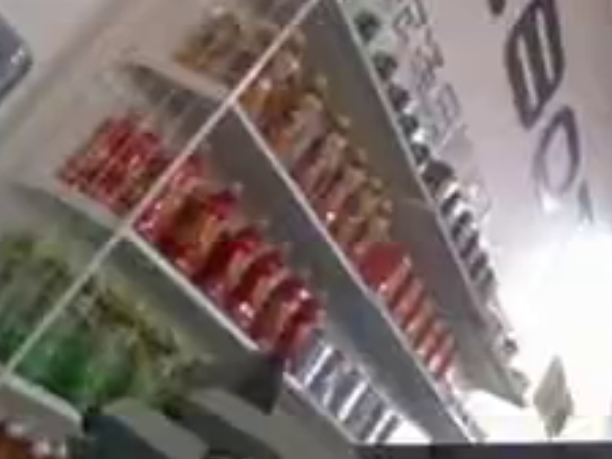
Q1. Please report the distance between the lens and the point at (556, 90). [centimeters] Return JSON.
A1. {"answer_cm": 379.0}

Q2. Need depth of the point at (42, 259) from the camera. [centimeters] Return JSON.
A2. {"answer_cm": 186.0}

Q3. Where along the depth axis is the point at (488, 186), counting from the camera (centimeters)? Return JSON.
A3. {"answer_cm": 369.5}

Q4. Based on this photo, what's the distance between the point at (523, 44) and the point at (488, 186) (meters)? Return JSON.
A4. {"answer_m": 0.627}

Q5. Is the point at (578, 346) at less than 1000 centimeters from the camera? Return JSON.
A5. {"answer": true}

